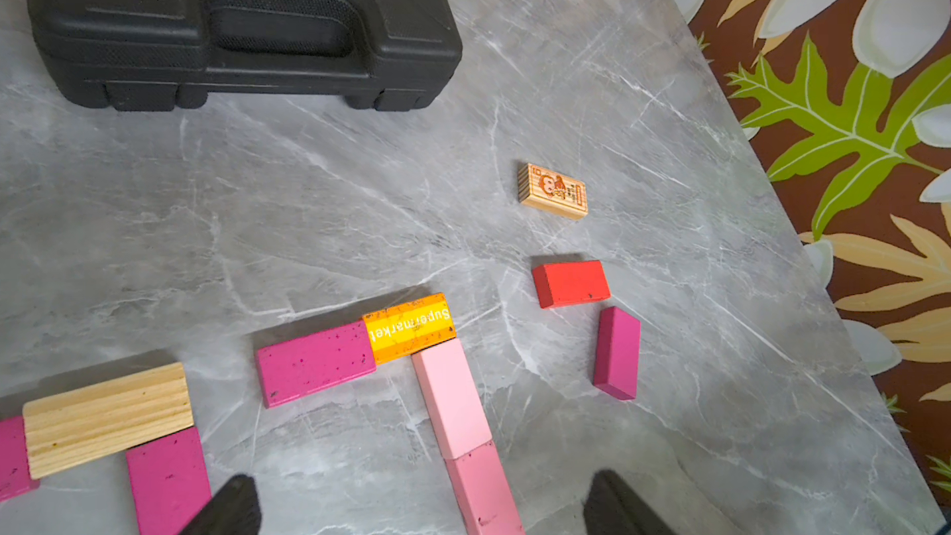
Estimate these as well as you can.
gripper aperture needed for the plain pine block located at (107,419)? About 2.9 centimetres
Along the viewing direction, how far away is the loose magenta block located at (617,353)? About 33.6 centimetres
